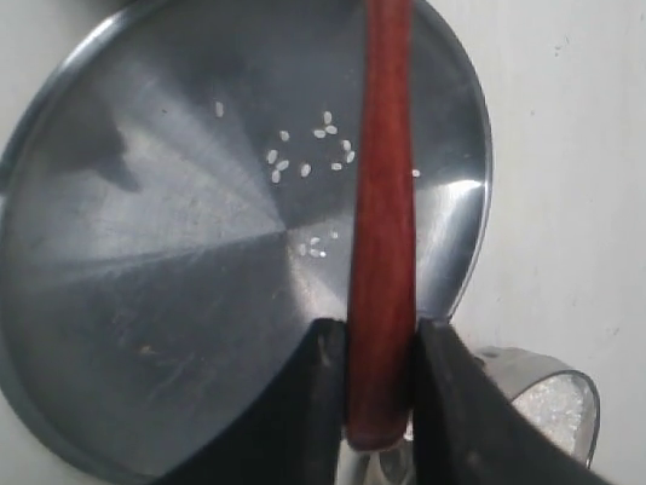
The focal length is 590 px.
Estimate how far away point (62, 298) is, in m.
0.18
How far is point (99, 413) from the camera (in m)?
0.20
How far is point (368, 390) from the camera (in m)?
0.10
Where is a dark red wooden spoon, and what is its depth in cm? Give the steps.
Position in the image: (382, 299)
Edge pixels: (357, 193), (413, 194)
Size in the image = √((413 - 357)² + (194 - 193)²) = 56 px
Physical size ≈ 1.0 cm
Distance = focal length × physical size / size in the image = 590 × 1.0 / 56 = 10.5 cm
